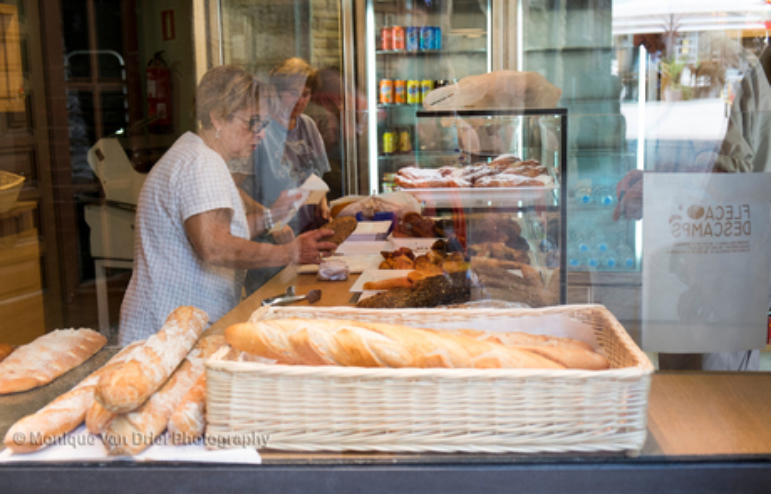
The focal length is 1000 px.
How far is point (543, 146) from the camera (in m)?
1.661
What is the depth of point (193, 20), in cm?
188.2
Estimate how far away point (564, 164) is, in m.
1.662
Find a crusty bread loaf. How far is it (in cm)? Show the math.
Pixel: (372, 345)
Edges: (225, 335), (560, 365)
Span in the image = √((560 − 225)² + (365 − 335)²) = 336 px
Actual span ≈ 43.6 cm
Depth = focal length × actual span ÷ span in the image = 1000 × 43.6 ÷ 336 = 129.8 cm
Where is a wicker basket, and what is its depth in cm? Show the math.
Pixel: (434, 396)
Edges: (206, 402), (646, 392)
Span in the image = √((646 − 206)² + (402 − 392)²) = 440 px
Actual span ≈ 55.5 cm
Depth = focal length × actual span ÷ span in the image = 1000 × 55.5 ÷ 440 = 126.1 cm
